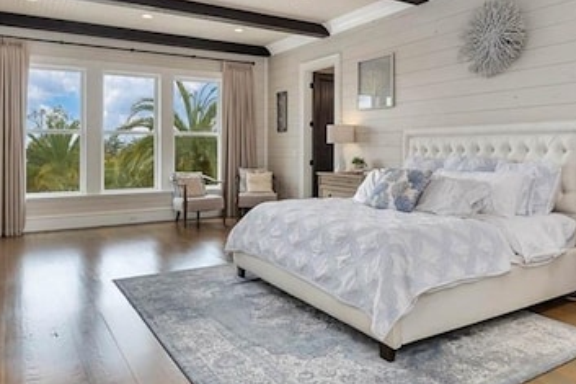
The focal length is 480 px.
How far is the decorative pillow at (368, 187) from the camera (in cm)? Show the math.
Edges: (375, 168), (364, 204)
Real size ≈ 31.5 cm
Size in pixels = √((375 - 364)² + (204 - 168)²) = 38 px
Depth = focal length × real size / size in pixels = 480 × 31.5 / 38 = 397.9 cm
